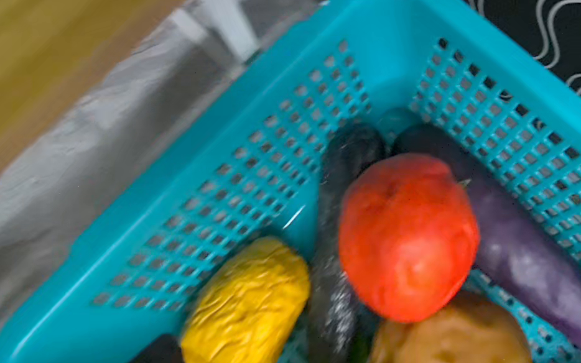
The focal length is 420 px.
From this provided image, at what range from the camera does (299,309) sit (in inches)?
9.96

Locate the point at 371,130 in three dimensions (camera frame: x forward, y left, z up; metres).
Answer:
(0.256, -0.051, 0.030)

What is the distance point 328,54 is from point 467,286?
0.17 meters

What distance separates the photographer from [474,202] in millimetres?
228

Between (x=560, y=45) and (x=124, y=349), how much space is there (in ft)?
0.92

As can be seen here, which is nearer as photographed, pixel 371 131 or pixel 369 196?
pixel 369 196

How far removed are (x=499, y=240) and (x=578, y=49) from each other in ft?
0.36

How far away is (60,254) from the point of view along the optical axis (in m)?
0.33

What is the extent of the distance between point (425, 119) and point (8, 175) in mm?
291

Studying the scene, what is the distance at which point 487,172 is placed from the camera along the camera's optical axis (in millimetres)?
235

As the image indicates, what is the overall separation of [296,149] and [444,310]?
11.7 centimetres

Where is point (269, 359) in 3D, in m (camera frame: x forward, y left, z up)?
(0.247, 0.007, -0.088)

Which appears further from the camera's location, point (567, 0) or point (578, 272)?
point (578, 272)

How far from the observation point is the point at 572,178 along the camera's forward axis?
0.20 m

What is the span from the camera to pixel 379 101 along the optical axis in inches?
10.78

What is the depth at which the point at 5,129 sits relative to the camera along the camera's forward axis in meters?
0.16

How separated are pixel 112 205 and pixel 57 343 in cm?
5.9

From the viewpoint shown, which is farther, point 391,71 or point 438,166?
point 391,71

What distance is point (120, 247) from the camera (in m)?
0.21

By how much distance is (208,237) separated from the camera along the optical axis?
0.25 meters

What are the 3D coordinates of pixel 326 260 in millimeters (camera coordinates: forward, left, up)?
(254, -24, -42)
